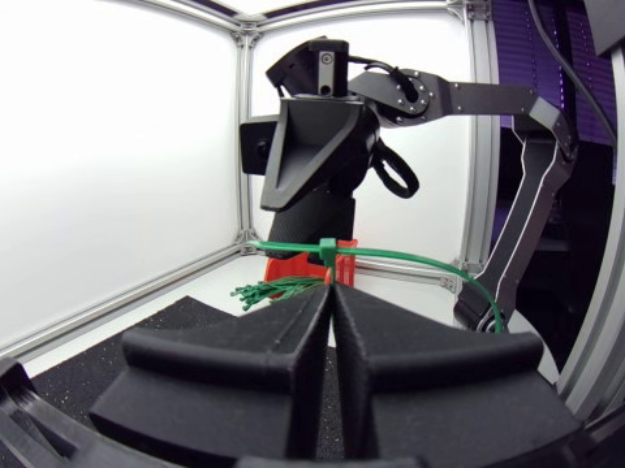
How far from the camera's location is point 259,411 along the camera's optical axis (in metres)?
0.034

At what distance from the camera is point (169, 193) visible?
738mm

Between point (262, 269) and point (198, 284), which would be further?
point (262, 269)

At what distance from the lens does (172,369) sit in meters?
0.041

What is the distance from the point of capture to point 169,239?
0.758 meters

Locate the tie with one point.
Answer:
[324, 247]

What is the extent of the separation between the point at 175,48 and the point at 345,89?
737 millimetres

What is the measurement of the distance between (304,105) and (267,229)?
2.794ft

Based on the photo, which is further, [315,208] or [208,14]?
[208,14]

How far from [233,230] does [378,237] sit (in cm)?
49.5

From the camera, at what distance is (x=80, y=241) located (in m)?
0.509

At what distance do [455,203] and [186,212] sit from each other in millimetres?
746

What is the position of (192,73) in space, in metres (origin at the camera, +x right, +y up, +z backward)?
(-0.356, 0.454, -0.710)

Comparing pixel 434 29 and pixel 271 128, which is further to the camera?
pixel 434 29

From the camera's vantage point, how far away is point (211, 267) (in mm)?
865

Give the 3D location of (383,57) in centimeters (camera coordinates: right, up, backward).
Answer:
(18.7, 47.5, -67.8)

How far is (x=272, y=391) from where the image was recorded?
0.038 meters

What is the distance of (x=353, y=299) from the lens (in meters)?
0.085
